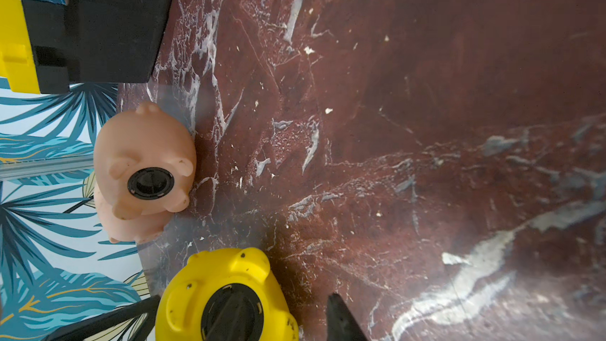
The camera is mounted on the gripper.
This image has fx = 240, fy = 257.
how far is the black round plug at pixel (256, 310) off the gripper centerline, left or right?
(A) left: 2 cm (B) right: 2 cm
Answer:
A
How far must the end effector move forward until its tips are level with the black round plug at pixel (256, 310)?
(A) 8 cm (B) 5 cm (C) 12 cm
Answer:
B
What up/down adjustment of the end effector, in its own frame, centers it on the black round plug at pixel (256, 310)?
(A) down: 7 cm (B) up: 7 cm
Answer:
A
